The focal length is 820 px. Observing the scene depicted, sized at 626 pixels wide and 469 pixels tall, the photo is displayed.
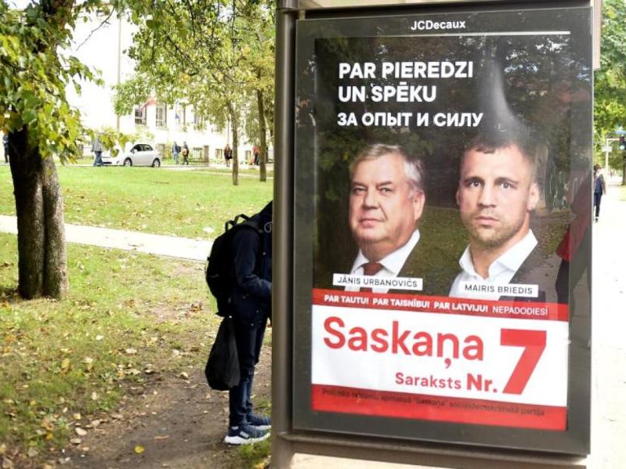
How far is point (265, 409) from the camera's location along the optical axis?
20.3ft

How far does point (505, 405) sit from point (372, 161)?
1335 millimetres

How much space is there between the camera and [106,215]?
17183 millimetres

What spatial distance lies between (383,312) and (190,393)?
3.07m

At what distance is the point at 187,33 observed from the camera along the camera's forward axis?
9.28m

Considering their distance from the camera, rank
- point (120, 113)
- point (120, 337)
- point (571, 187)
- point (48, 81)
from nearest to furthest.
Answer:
point (571, 187) → point (48, 81) → point (120, 337) → point (120, 113)

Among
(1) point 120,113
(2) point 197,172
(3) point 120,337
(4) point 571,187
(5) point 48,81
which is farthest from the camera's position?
(2) point 197,172

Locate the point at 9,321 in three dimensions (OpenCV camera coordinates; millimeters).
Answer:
(-3047, 874, 8195)

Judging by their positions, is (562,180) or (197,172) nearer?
(562,180)

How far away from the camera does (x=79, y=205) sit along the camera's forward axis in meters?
18.3

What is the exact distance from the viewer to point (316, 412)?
4.18 m

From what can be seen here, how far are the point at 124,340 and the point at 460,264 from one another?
4952mm

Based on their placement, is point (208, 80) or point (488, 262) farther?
point (208, 80)

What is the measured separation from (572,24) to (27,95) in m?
3.28

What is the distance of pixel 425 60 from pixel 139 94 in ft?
58.0

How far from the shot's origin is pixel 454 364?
3.97 m

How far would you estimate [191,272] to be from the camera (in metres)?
12.1

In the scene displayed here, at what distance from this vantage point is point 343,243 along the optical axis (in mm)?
4104

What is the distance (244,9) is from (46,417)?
299 inches

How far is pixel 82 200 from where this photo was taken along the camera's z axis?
19074mm

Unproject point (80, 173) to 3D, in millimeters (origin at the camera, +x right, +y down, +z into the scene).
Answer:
(-7869, -2067, 27614)

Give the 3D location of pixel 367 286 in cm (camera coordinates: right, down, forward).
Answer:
(27, 26, 406)

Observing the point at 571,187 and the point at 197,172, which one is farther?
the point at 197,172
